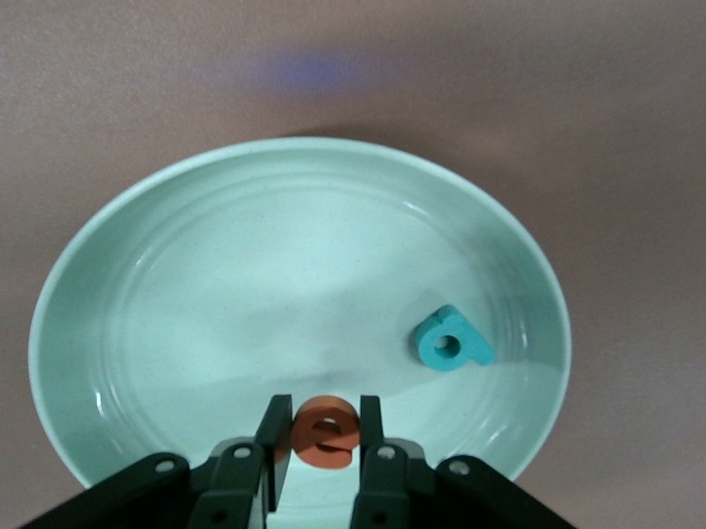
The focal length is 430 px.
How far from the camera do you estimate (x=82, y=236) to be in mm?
127

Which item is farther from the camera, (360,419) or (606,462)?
(606,462)

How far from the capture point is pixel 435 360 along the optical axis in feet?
0.583

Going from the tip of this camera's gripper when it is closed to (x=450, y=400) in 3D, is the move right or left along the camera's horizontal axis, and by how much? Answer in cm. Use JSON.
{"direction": "right", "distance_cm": 5.4}

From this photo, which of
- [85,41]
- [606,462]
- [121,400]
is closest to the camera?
[85,41]

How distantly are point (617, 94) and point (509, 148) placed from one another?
40 mm

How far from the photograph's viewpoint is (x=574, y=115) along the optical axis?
0.149m

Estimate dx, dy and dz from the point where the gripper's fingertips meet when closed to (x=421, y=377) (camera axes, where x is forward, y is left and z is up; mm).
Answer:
(24, -40, 11)

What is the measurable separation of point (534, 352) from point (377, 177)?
0.315 ft

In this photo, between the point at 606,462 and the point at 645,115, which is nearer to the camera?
the point at 645,115

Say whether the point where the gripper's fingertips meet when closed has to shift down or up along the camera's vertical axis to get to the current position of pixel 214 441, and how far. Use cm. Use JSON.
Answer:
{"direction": "down", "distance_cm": 2.0}

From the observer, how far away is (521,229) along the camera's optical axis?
136 mm

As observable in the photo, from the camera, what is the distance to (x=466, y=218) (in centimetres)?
14.6

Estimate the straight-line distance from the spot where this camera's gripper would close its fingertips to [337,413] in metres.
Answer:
0.022

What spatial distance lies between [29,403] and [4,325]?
4.1cm

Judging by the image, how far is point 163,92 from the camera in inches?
5.39

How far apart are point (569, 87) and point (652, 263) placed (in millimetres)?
85

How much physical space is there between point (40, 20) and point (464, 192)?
0.138 meters

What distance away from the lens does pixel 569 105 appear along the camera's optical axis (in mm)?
147

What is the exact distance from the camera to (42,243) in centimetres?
15.5

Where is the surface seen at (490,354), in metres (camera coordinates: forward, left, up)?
(0.177, -0.056, -0.037)

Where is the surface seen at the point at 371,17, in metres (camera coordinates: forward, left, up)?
(0.132, -0.005, 0.078)

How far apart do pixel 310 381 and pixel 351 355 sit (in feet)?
0.072

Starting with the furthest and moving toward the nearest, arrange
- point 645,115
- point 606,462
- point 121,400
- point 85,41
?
1. point 606,462
2. point 121,400
3. point 645,115
4. point 85,41

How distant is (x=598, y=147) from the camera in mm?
154

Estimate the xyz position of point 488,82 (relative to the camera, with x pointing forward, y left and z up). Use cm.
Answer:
(14.2, -4.4, 6.2)

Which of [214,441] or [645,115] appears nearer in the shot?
[645,115]
